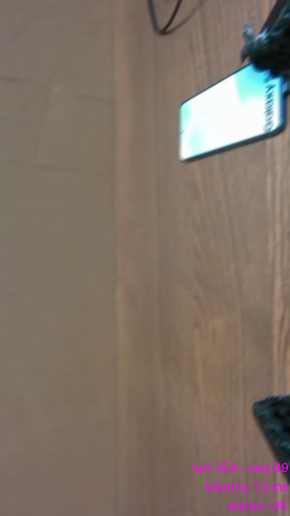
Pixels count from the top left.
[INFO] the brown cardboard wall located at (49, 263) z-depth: 57.4 cm.
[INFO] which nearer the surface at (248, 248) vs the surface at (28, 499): The surface at (248, 248).
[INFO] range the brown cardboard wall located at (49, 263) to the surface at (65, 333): 13.1 cm.
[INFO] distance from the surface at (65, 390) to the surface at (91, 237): 28.2 cm.
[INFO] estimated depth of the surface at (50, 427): 57.9 cm.
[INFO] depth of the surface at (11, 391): 55.0 cm.
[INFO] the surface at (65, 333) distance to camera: 58.8 cm.
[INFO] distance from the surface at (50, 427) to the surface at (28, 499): 11.7 cm.
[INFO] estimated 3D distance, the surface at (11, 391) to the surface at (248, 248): 46.5 cm.
